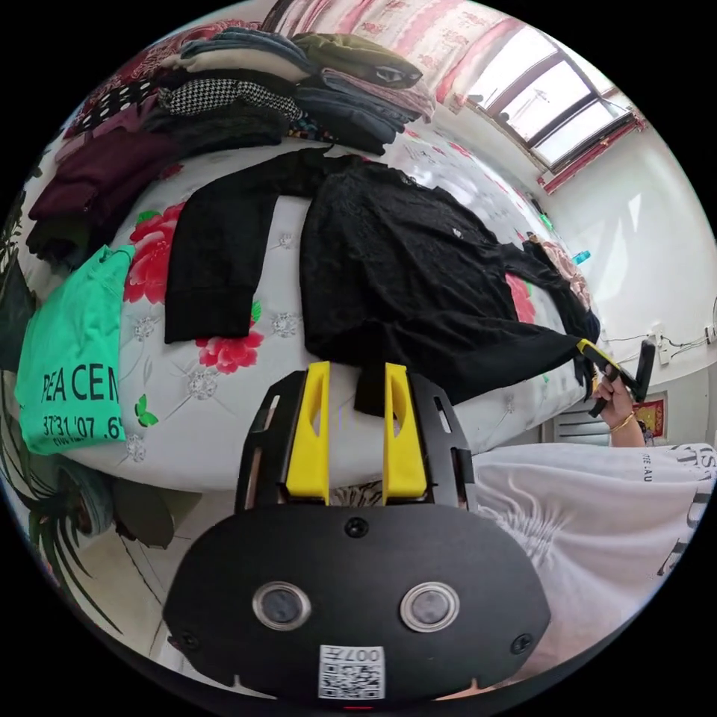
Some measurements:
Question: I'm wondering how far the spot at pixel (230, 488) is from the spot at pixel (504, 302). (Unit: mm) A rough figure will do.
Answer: 548 millimeters.

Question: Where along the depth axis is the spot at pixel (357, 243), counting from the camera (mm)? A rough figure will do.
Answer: 277 millimeters.

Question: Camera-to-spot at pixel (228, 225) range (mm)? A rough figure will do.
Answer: 216 millimeters.

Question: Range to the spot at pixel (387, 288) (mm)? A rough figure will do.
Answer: 277 millimeters.

